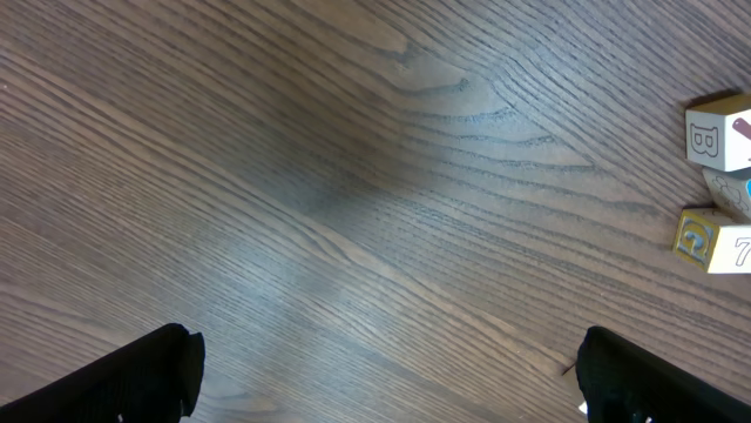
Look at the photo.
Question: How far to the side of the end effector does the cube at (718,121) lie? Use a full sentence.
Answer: The left-right offset of the cube at (718,121) with respect to the end effector is 17.5 centimeters right.

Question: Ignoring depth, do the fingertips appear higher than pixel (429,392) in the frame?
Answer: Yes.

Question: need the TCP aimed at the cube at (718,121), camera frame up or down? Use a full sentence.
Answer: For the fingers to point right at the cube at (718,121), the wrist-cam view says move up.

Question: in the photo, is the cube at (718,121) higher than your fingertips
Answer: Yes.

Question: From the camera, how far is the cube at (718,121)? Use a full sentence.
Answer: The distance from the camera to the cube at (718,121) is 19.3 centimeters.

